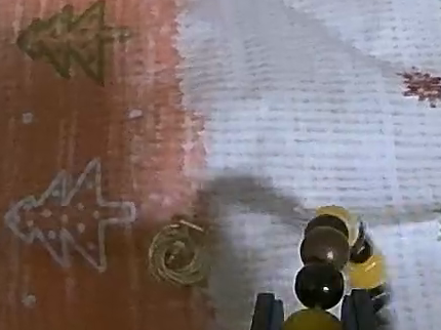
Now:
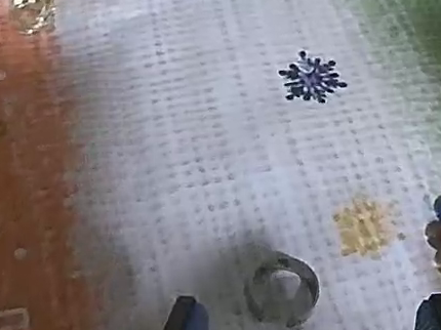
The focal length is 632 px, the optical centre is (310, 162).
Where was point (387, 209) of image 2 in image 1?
out of view
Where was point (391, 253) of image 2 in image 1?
out of view
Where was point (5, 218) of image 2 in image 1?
out of view
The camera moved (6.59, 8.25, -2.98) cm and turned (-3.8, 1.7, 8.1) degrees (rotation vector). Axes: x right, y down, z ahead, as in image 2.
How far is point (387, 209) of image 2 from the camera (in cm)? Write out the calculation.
In image 1: out of view, so can't triangulate
Estimated depth ≈ 21.4 cm
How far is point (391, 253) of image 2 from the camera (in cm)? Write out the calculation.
In image 1: out of view, so can't triangulate
Estimated depth ≈ 20.7 cm
